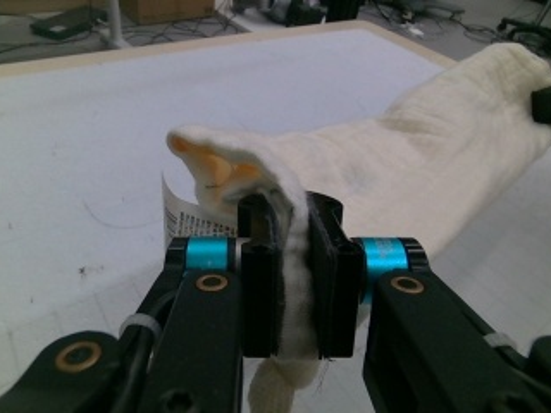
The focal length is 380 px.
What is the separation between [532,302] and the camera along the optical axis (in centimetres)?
23.4

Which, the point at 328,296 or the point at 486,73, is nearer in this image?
the point at 328,296

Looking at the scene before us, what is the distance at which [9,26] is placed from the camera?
1.89 meters

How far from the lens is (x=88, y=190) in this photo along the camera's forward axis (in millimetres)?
239

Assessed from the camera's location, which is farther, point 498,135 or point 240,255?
point 498,135

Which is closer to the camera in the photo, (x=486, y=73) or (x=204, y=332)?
(x=204, y=332)

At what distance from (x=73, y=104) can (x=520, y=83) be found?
34.1 cm

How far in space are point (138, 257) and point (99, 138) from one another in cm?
12.4

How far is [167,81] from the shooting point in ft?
1.19

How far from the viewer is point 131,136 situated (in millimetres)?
289

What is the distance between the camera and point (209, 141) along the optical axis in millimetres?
107

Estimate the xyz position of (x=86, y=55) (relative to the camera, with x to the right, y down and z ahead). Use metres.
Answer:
(-0.199, -0.159, 0.379)

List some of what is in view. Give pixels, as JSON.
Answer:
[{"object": "cloth", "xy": [402, 164]}]

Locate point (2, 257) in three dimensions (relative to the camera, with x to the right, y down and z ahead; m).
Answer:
(-0.149, 0.028, 0.193)

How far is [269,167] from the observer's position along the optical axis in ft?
0.34

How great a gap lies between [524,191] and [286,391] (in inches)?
12.28

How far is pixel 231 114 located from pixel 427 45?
273.8cm

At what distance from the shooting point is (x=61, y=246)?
204 mm
